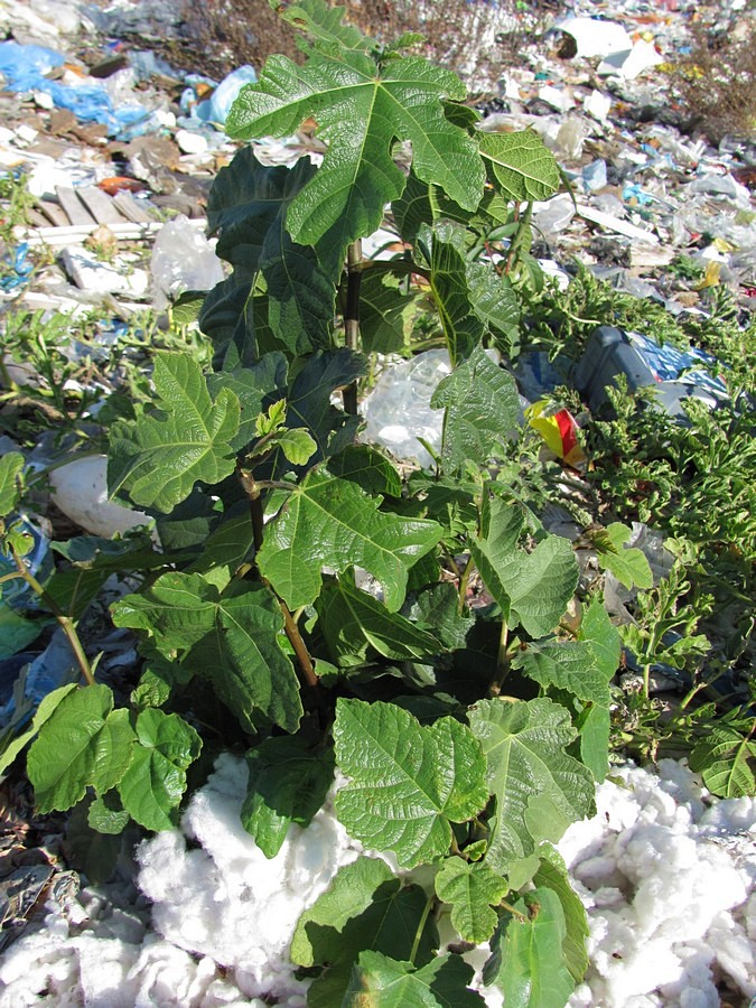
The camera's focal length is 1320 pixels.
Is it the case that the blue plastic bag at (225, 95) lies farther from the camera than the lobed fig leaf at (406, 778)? yep
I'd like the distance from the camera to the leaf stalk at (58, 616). approximately 143.4 cm
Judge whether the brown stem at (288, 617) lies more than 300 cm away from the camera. nope
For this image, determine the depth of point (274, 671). approximately 132.4 cm
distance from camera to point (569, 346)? approximately 238.8 cm
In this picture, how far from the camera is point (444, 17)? approximately 455.0 cm
